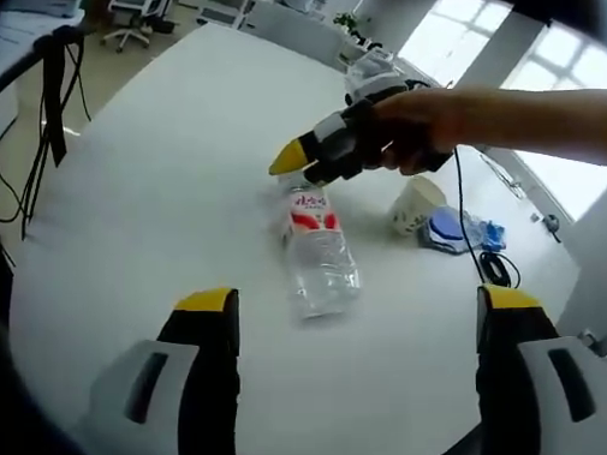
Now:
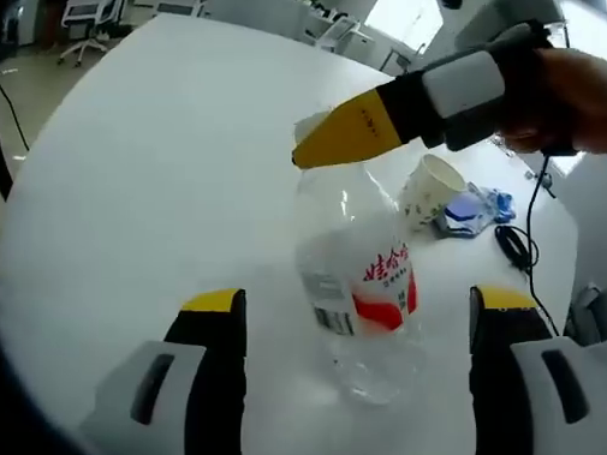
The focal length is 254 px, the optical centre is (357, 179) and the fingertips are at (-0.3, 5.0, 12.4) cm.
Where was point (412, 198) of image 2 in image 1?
[401, 207]
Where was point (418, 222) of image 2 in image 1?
[405, 229]
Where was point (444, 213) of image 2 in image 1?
[428, 225]
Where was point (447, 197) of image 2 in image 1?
[428, 210]
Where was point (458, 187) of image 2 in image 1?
[437, 203]
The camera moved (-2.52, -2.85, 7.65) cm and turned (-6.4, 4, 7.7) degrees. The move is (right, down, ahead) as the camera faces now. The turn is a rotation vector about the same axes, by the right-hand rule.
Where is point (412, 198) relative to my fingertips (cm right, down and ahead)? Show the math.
Same point in image 1: (401, 207)
Lens distortion: small
Without the rotation = (401, 207) rotated by (6.4, -4, -7.7) degrees = (384, 174)
Parallax in x = 384 - 412 = -28 px
Pixels from centre = 384 - 357 = 27 px
Depth = (focal length * move right - pixels from centre * move ahead) / parallax = (254 * (-2.52) - 27 * 7.65) / (-28) = (-640.08 - 206.55) / (-28) = -846.63 / (-28) = 30.2 cm
Right of the camera ≈ 6.7 cm
Down from the camera ≈ 2.3 cm
Offset = (right, down, depth) - fingertips = (6.7, 2.3, 30.2) - (-0.3, 5.0, 12.4) = (7.0, -2.7, 17.8) cm
Is that point where the fingertips would close? no
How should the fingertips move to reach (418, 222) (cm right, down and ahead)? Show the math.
Same point in image 1: (405, 229)
Lens distortion: small
Without the rotation = (405, 229) rotated by (6.4, -4, -7.7) degrees = (391, 194)
Parallax in y = 194 - 222 = -28 px
Pixels from centre = 194 - 179 = 15 px
Depth = (focal length * move down - pixels from centre * move ahead) / parallax = (254 * (-2.85) - 15 * 7.65) / (-28) = (-723.9 - 114.75) / (-28) = -838.65 / (-28) = 30.0 cm
Right of the camera ≈ 7.4 cm
Down from the camera ≈ 5.2 cm
Offset = (right, down, depth) - fingertips = (7.4, 5.2, 30.0) - (-0.3, 5.0, 12.4) = (7.7, 0.2, 17.6) cm
Is that point where the fingertips would close? no
